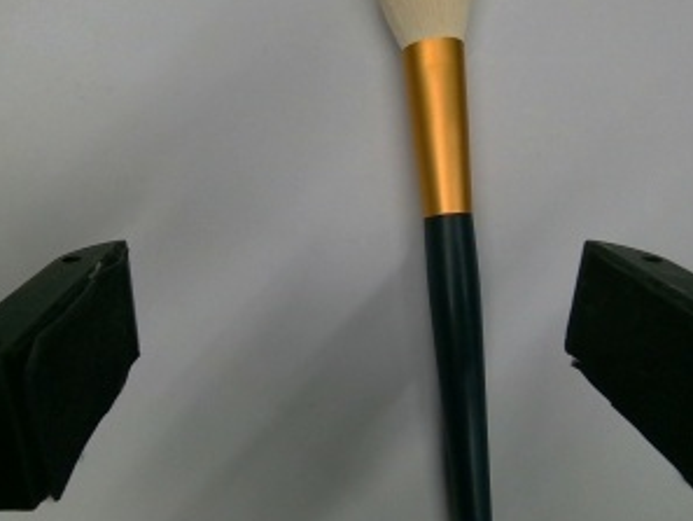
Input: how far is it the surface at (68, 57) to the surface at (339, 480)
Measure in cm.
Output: About 13.9 centimetres
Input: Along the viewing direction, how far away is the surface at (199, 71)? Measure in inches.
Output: About 5.5 inches
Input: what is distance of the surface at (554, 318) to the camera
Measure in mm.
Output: About 140 millimetres
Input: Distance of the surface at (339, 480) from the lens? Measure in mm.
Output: About 133 millimetres
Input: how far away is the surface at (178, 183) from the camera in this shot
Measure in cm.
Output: About 13.7 centimetres
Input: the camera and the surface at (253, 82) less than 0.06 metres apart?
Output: No
